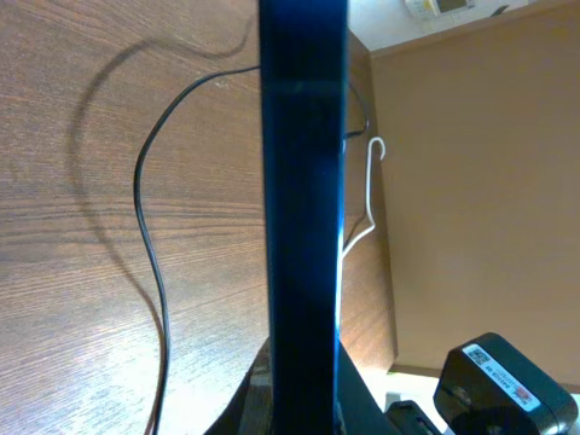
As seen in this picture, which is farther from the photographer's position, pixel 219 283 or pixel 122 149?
pixel 219 283

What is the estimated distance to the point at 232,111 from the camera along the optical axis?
1.526 feet

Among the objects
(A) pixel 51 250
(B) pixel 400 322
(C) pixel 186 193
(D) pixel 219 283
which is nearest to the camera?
(A) pixel 51 250

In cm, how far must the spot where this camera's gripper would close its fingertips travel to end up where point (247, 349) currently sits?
38.1

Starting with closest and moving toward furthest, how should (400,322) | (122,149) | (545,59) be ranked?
1. (122,149)
2. (545,59)
3. (400,322)

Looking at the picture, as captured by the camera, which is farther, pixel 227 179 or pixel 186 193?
pixel 227 179

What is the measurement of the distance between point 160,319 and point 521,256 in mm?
811

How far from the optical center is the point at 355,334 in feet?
2.497

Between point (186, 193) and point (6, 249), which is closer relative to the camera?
point (6, 249)

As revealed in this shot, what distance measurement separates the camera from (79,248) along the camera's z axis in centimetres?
29.1

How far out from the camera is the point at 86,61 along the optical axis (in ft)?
1.010

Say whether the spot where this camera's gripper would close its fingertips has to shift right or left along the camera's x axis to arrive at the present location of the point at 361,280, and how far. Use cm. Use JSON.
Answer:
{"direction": "right", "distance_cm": 14.8}

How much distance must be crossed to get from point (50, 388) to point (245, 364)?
0.221 metres

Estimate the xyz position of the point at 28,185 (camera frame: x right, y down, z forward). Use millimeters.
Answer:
(-172, -21, 264)

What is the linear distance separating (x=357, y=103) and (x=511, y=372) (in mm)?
795

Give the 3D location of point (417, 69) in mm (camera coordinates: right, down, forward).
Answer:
(318, -369, 963)

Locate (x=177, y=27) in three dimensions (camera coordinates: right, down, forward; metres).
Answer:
(-0.113, -0.190, 0.396)

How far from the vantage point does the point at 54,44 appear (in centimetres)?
28.7

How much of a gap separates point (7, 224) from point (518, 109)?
3.096 feet

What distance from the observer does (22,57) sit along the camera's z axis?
0.267 metres

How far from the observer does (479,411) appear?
0.159 metres

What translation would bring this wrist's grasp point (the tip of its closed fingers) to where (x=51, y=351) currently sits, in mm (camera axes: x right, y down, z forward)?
(-163, 56, 172)

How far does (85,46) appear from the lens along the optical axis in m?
0.308

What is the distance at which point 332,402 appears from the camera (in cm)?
6.3

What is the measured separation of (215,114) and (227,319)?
22.5 cm

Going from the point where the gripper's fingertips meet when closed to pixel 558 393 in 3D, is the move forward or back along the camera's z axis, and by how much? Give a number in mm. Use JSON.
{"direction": "forward", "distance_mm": 50}

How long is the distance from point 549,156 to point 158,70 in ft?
2.685
